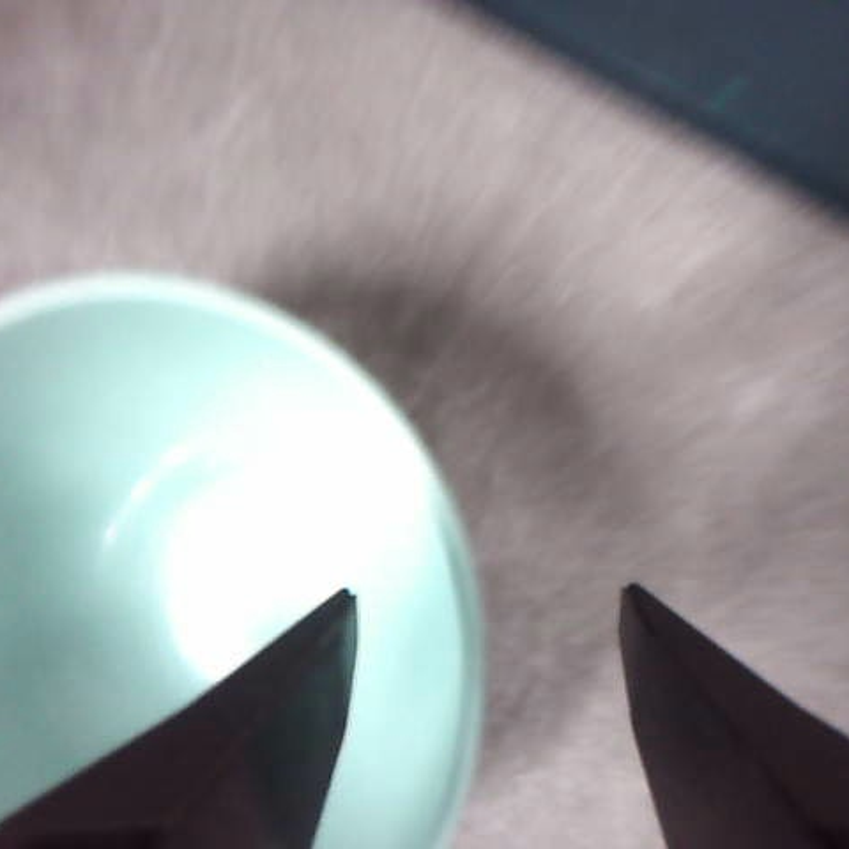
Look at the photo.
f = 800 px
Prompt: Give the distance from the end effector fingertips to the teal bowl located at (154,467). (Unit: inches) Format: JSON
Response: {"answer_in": 3.5}

